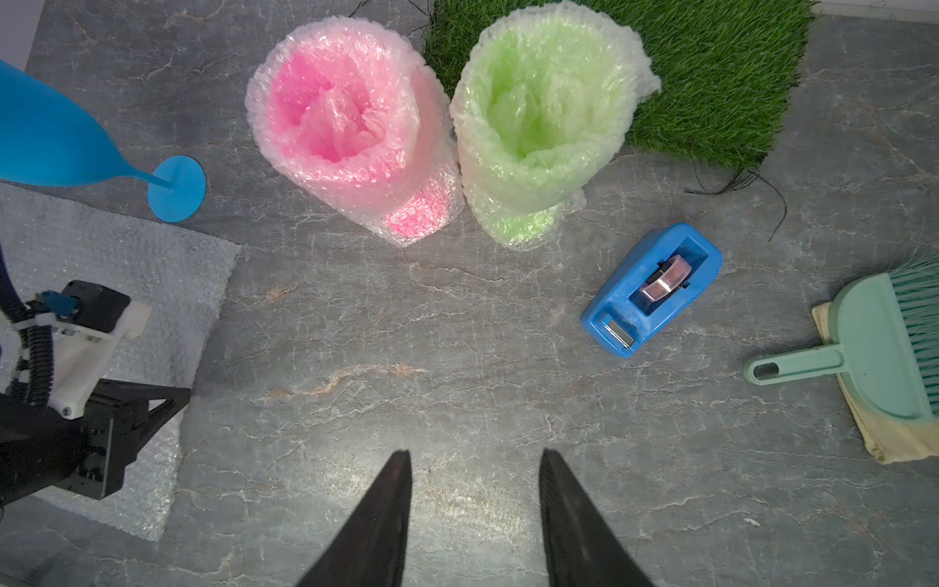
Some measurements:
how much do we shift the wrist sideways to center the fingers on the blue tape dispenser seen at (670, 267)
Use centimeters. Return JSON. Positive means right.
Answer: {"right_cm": 15.8}
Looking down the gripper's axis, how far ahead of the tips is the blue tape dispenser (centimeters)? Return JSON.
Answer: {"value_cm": 18.4}
